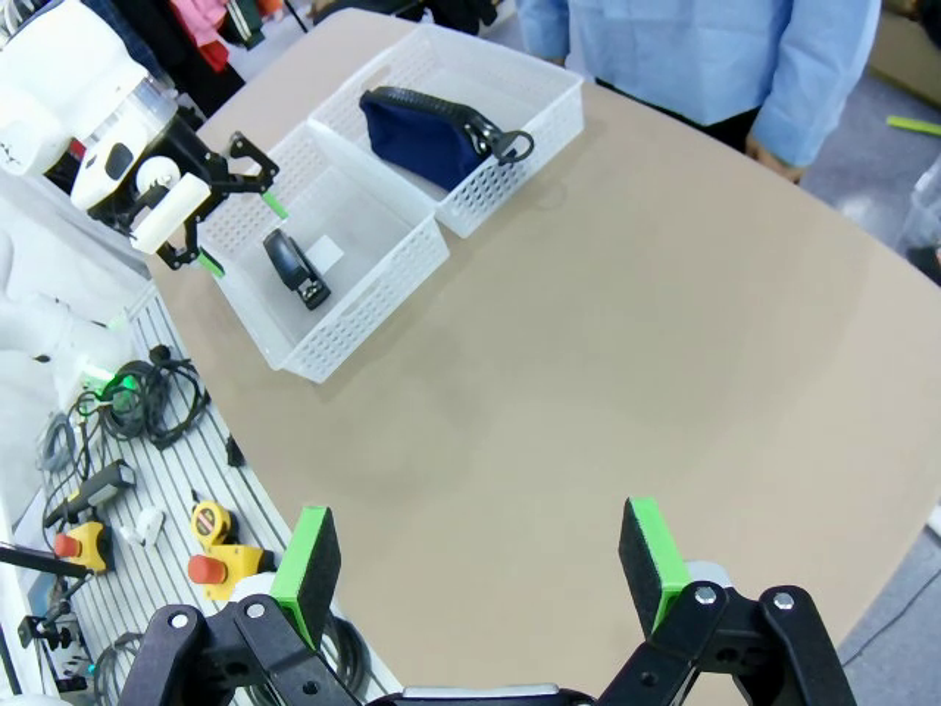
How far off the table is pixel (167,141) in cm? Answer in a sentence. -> It's 25.2 centimetres up.
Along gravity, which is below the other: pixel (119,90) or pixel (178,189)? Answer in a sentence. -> It's pixel (178,189).
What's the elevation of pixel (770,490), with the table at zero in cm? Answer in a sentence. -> It's 0.0 centimetres up.
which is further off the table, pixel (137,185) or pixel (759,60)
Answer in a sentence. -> It's pixel (137,185).
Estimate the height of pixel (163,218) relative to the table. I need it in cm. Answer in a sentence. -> Its height is 23.2 centimetres.
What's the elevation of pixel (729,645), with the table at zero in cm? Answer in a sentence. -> It's 30.9 centimetres up.
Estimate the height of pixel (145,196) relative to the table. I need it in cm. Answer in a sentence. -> Its height is 24.5 centimetres.
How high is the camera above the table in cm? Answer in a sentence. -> The camera is at 42.9 centimetres.
